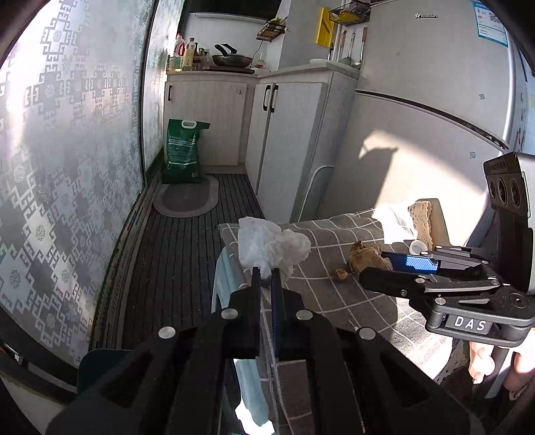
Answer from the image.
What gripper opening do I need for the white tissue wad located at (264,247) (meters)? Around 0.043 m.
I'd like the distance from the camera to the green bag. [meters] Around 1.165 m.
